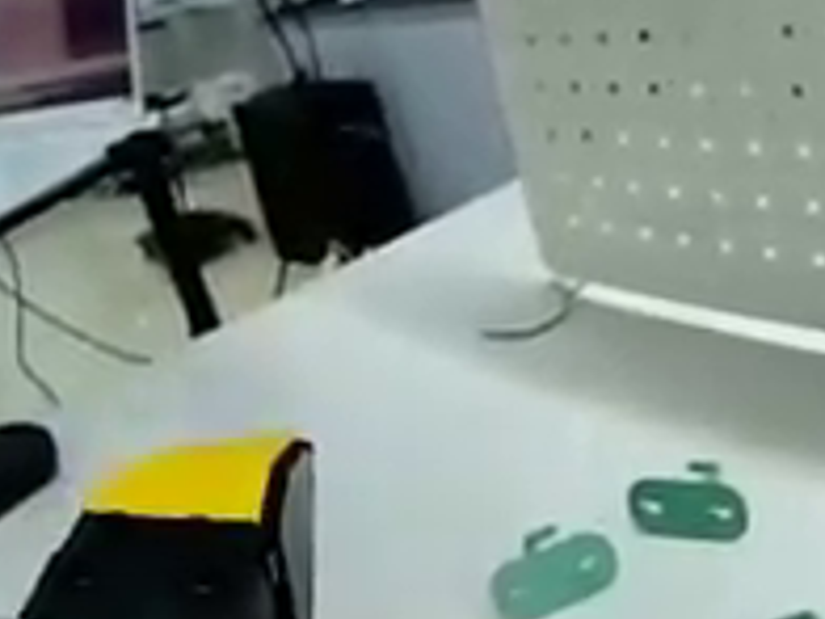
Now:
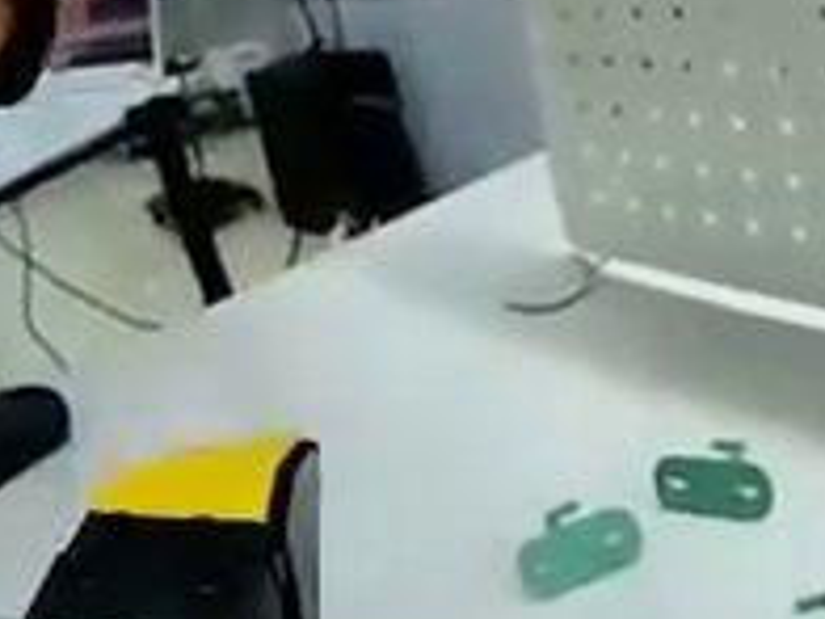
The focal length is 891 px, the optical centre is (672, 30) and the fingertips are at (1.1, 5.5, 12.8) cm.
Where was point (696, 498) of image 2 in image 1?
[671, 521]
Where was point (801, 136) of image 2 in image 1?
[768, 156]
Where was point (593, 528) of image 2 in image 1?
[568, 552]
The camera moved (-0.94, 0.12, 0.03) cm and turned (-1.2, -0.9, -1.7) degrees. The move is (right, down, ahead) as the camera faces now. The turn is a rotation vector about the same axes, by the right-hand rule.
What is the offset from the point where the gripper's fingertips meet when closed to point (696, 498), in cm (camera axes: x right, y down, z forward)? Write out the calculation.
Match in image 1: (671, 521)
Lens distortion: too large to triangulate
Depth ≈ 28.3 cm
Right of the camera ≈ 0.8 cm
Down from the camera ≈ 16.5 cm
Offset = (right, down, depth) - fingertips = (0.8, 16.5, 28.3) - (1.1, 5.5, 12.8) = (-0.3, 11.0, 15.5) cm
Between the fingers? no
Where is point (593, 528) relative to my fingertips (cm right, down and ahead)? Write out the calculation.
Match in image 1: (568, 552)
Lens distortion: too large to triangulate
Depth ≈ 26.0 cm
Right of the camera ≈ -2.6 cm
Down from the camera ≈ 16.4 cm
Offset = (right, down, depth) - fingertips = (-2.6, 16.4, 26.0) - (1.1, 5.5, 12.8) = (-3.7, 10.9, 13.2) cm
Between the fingers? no
